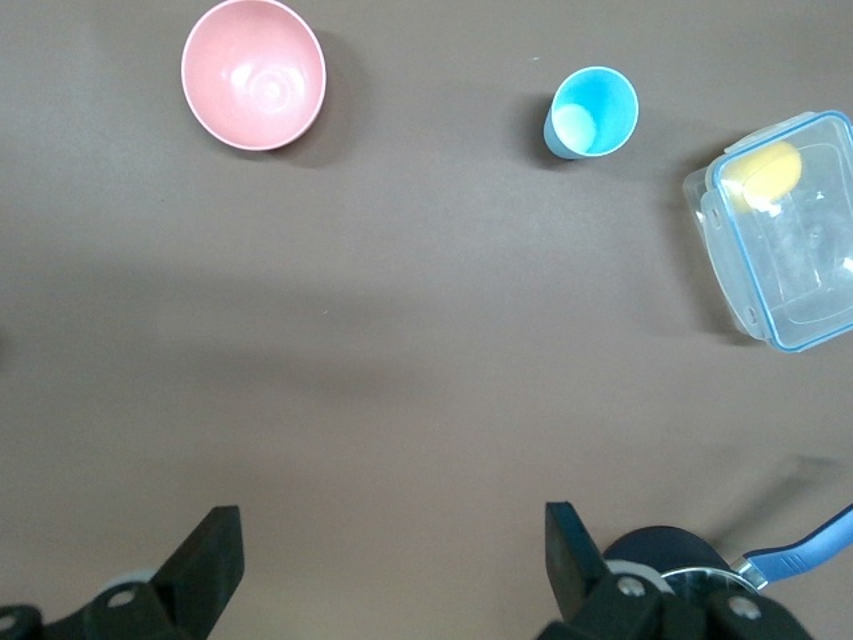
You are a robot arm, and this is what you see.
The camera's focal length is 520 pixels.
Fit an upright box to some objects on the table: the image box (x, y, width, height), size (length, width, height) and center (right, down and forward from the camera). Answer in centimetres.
- blue cup: [544, 67, 94, 93]; [8.7, 7.6, 5.6]; [15.7, -19.5, 50.6] cm

